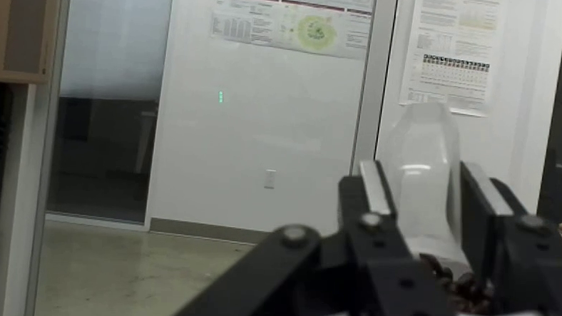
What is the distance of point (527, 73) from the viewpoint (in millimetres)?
2755

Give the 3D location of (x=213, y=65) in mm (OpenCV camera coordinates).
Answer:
(-339, -469, 2673)

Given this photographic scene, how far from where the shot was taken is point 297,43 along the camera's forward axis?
263.0cm

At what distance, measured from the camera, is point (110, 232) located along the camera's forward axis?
110.74 inches

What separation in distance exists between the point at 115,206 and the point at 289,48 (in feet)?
3.98

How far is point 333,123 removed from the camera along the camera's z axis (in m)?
2.61

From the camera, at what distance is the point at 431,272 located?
0.10 meters

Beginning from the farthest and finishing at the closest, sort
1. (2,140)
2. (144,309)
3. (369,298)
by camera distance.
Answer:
(144,309)
(2,140)
(369,298)

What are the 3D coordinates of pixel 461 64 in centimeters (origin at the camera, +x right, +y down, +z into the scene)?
(99.0, -51.2, 278.3)

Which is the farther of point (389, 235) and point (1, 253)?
point (1, 253)

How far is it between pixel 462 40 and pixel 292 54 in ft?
3.14

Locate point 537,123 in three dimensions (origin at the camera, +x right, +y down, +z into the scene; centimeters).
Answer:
(141.0, -19.2, 277.8)

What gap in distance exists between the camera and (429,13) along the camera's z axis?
9.100 ft

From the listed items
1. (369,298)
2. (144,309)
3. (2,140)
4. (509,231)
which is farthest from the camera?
(144,309)

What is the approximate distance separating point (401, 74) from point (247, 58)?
84.7 cm

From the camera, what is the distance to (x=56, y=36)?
5.424ft

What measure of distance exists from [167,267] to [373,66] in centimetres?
136.6

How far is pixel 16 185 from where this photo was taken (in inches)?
66.20

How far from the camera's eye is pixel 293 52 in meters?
2.61

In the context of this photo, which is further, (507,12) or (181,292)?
(507,12)

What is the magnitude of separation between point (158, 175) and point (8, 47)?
4.511 feet

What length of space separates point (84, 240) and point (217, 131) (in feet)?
2.78

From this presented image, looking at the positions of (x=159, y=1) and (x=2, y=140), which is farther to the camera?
(x=159, y=1)
